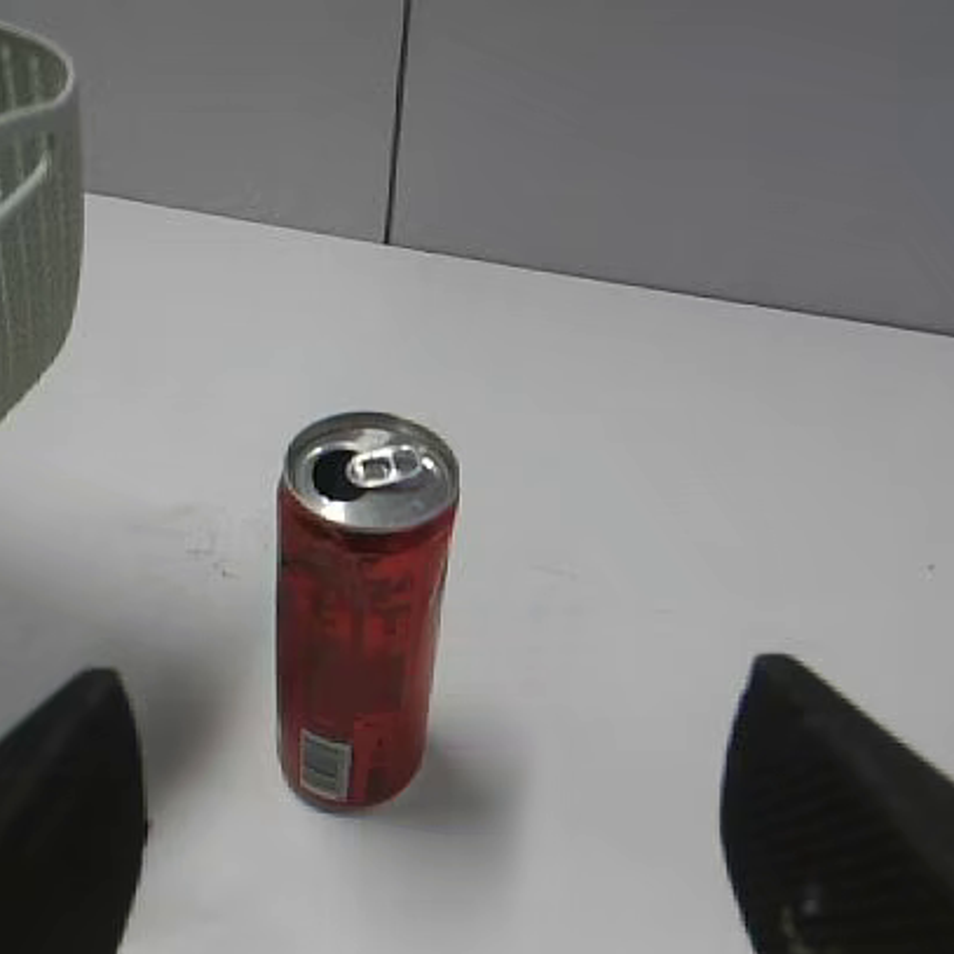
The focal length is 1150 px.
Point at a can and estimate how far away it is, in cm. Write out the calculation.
Pixel: (366, 498)
Opposite edges: (278, 600), (436, 621)
Apparent size = sqrt((436 - 278)^2 + (621 - 600)^2) = 159 px
True size: about 5.1 cm
Distance = focal length * true size / apparent size = 1150 * 5.1 / 159 = 36.9 cm
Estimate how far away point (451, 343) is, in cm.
67.5
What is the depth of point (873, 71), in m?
0.63
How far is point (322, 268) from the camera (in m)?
0.73
